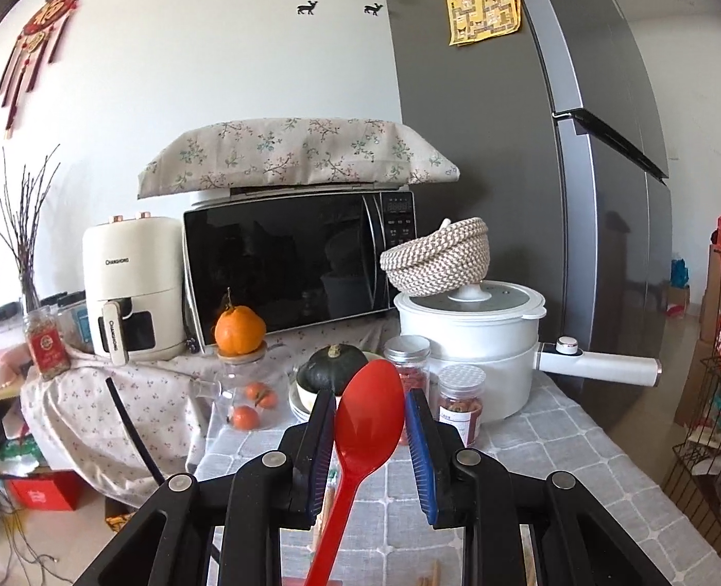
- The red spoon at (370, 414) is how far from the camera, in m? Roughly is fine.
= 0.11
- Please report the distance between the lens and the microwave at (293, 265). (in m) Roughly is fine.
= 0.56
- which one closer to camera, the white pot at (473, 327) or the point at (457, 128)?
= white pot at (473, 327)
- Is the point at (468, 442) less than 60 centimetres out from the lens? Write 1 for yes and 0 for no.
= 1
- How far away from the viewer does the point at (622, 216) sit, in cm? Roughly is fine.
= 48
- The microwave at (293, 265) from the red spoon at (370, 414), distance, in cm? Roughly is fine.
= 48
